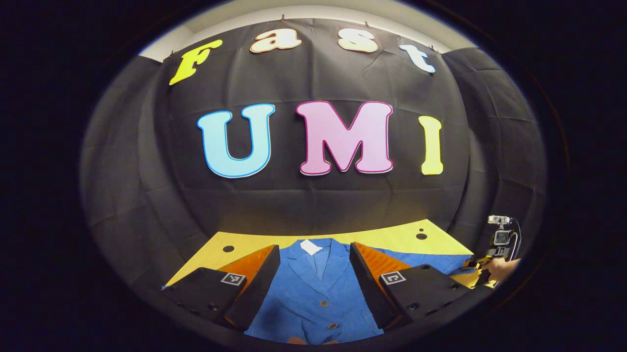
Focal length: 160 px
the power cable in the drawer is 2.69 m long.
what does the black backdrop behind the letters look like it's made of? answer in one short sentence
it looks like it's made of fabric.
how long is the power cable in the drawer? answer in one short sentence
the power cable is 2.69 m long.
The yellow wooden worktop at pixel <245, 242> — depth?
60.8 cm
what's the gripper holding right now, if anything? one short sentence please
it doesn't look like it's holding anything, as its jaws are wide apart.
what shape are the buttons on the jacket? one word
round
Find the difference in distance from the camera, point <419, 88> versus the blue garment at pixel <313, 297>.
10.1 cm
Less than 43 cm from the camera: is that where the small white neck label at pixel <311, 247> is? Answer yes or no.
No
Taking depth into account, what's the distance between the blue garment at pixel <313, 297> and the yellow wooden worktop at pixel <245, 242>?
42.2 cm
